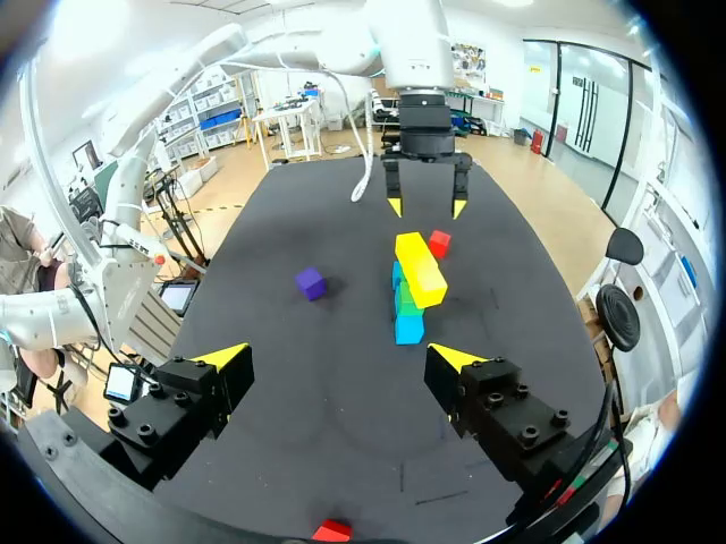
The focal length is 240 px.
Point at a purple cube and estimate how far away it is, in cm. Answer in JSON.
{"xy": [309, 280], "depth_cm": 33.2}
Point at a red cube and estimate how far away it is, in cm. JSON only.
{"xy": [439, 240], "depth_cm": 37.2}
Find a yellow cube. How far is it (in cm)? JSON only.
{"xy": [420, 266], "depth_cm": 25.3}
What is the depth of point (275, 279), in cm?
37.9
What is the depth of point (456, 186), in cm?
32.5
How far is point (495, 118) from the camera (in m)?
3.349
